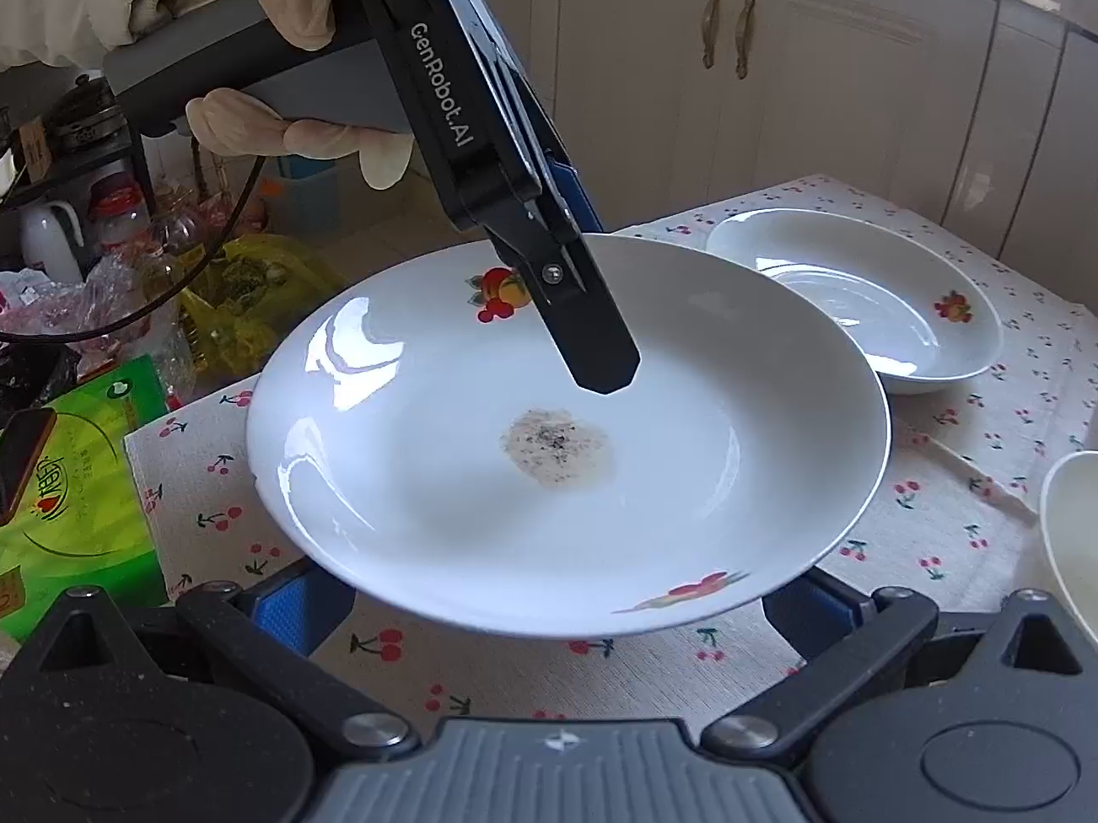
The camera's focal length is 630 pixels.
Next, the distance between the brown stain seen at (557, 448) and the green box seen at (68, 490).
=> 57.8 centimeters
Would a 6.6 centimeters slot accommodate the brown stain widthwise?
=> Yes
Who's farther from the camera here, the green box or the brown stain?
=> The green box
